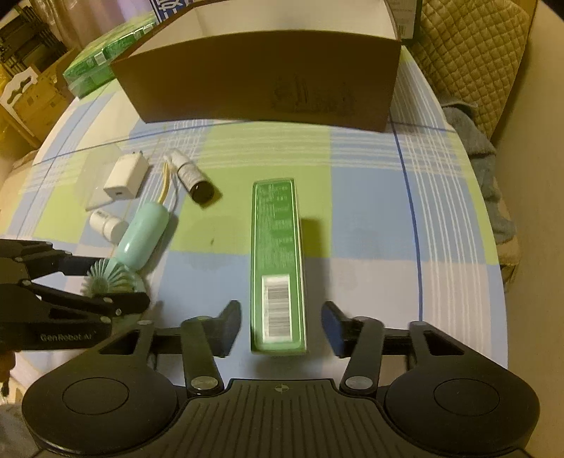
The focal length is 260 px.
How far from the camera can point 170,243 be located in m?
0.236

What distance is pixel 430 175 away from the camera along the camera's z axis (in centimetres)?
23.2

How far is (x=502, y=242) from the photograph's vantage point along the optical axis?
48.7 centimetres

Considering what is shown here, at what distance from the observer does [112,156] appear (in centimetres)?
31.3

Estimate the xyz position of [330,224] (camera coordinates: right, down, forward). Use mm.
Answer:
(42, -17, 223)

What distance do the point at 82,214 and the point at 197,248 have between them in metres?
0.198

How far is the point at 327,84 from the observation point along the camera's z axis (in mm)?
223

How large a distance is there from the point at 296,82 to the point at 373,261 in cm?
18.8

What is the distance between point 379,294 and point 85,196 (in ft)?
1.233

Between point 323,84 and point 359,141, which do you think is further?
point 359,141

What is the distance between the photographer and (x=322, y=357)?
0.178 m

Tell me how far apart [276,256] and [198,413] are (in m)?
0.097

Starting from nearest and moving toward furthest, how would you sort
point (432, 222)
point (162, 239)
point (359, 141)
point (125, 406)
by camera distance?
point (125, 406)
point (432, 222)
point (162, 239)
point (359, 141)

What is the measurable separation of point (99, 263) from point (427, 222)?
296 millimetres

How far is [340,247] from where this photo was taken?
213 mm

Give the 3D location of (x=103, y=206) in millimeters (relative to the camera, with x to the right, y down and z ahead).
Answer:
(-224, -47, 274)

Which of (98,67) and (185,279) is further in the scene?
(98,67)

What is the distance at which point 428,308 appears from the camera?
0.590 feet

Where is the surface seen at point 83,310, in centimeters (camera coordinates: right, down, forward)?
(-12.4, 4.1, 12.7)

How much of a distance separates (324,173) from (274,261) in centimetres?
14.4

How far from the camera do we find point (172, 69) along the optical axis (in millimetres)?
233

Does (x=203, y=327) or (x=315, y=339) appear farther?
(x=315, y=339)

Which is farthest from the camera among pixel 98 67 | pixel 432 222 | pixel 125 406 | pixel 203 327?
pixel 98 67
